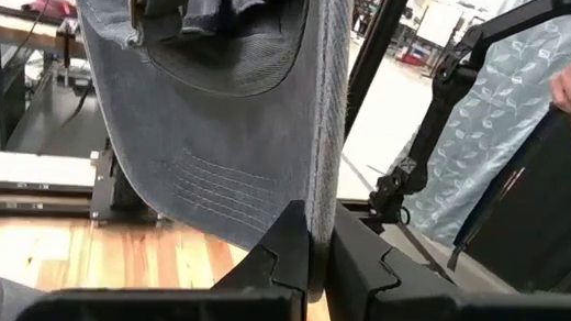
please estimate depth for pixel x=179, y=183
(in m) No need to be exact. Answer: 0.20 m.
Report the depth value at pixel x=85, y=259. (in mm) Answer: 552 mm.
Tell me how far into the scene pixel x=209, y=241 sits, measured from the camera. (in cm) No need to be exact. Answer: 68 cm.
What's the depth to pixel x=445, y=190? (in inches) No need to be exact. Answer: 101 in.
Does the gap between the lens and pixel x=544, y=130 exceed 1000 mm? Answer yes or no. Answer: Yes.
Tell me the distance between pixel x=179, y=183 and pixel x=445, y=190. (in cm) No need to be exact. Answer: 268 cm.
